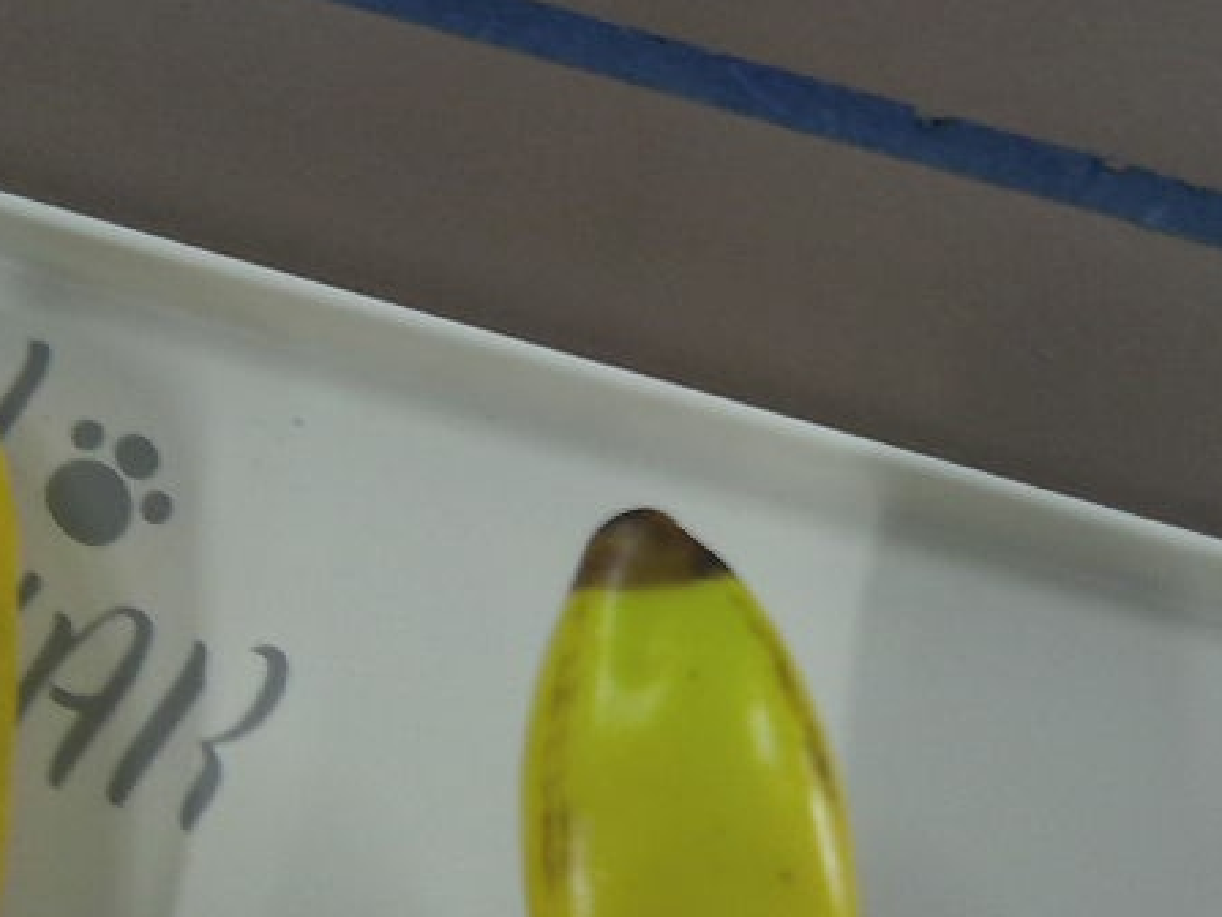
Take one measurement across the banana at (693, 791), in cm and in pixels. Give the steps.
Actual size ≈ 3.2 cm
Edge pixels: (524, 796), (838, 787)
Size in pixels = √((838 − 524)² + (796 − 787)²) = 314 px
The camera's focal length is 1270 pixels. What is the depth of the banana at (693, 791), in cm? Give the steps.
Depth = focal length × actual size / size in pixels = 1270 × 3.2 / 314 = 12.9 cm
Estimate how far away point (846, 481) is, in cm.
20.1
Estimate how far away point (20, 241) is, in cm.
20.4
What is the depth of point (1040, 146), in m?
0.215
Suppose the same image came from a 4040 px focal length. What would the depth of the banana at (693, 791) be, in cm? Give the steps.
Depth = focal length × actual size / size in pixels = 4040 × 3.2 / 314 = 41.2 cm
